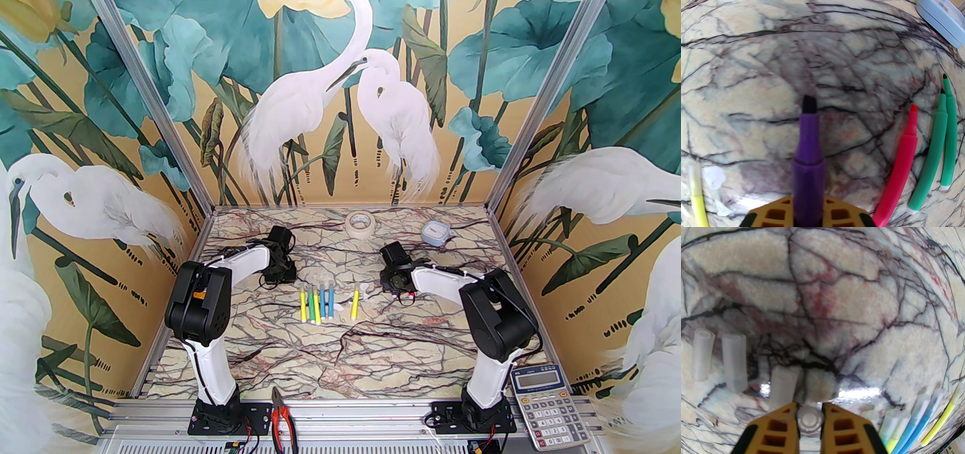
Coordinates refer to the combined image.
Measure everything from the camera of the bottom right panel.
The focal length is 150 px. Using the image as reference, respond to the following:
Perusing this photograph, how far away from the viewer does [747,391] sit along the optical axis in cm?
9.5

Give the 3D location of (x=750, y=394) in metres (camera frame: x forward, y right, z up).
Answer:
(0.096, -0.043, -0.043)

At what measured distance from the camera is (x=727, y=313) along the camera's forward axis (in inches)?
3.23

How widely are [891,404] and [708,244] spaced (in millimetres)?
197

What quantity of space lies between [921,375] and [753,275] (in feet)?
0.51

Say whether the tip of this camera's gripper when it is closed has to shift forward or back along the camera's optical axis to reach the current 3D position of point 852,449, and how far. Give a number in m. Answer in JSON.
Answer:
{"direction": "back", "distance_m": 0.047}

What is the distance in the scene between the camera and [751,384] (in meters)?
0.09

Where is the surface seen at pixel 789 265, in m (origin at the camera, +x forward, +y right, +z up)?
(0.078, -0.012, 0.041)

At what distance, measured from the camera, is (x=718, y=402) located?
0.10m

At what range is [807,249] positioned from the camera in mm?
76

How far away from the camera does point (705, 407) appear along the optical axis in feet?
0.32

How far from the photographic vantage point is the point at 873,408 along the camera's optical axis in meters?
0.10

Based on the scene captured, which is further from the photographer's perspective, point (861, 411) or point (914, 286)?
point (861, 411)

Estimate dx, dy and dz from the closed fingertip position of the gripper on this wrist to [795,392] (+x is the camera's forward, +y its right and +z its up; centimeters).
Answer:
(0.5, -0.5, 0.7)

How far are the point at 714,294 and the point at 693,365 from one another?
0.05m

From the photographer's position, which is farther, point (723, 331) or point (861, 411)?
point (861, 411)

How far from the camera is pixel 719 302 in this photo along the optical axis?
8.0 centimetres

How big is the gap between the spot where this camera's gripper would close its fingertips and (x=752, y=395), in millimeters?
37

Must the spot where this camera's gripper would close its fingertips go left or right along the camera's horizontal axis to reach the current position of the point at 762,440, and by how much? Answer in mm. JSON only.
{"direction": "left", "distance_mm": 16}

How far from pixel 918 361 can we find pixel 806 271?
0.368 ft

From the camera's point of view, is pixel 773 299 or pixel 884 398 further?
pixel 884 398

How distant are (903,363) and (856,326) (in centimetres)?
5.3

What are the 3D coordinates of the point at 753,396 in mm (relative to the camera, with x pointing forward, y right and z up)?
(96, -41, -44)

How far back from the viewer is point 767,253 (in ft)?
0.25
